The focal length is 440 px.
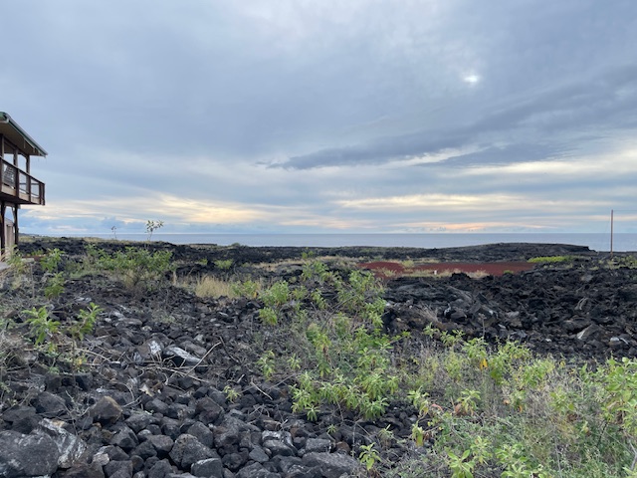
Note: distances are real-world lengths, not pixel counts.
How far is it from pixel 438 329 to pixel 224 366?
5064 millimetres

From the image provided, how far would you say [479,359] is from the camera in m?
5.42

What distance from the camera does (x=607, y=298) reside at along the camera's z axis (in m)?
12.0

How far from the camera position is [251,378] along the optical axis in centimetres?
511

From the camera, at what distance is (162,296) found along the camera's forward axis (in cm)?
962

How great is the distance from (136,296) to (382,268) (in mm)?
16050

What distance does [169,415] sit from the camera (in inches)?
152

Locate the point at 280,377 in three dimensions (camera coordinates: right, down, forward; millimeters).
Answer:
(-458, 1660, 5277)

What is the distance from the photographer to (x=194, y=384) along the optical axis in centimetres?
473

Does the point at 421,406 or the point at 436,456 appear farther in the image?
the point at 421,406

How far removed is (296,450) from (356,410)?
3.48 ft

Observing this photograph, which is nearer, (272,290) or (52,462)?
(52,462)

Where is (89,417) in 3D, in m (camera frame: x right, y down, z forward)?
(-1.74, 1.36, 3.36)

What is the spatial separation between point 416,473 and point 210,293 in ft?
28.2

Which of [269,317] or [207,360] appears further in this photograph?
[269,317]

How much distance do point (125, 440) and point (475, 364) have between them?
164 inches

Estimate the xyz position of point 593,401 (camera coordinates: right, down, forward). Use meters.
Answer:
(2.19, 1.29, 3.51)

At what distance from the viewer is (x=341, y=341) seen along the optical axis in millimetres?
6402

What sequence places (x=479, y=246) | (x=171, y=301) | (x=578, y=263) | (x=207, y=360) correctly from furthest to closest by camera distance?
(x=479, y=246) > (x=578, y=263) > (x=171, y=301) > (x=207, y=360)

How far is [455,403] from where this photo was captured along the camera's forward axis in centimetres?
487

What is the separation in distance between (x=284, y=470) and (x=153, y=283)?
776cm

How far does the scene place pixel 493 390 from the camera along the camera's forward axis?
5.03 metres

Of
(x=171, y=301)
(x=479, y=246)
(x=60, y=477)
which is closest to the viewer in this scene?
(x=60, y=477)
